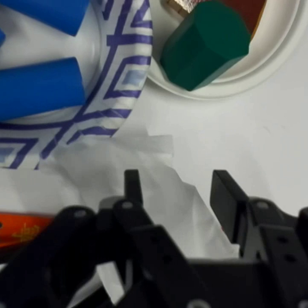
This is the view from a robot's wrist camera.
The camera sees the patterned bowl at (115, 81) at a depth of 18.7 cm.
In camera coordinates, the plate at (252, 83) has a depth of 23.5 cm.
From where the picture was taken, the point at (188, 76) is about 20.3 cm away.
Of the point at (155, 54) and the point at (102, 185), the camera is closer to the point at (102, 185).
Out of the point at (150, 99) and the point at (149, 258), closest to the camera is the point at (149, 258).
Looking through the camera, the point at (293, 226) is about 12.7 cm away.
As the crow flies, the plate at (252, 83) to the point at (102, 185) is 13.5 cm.
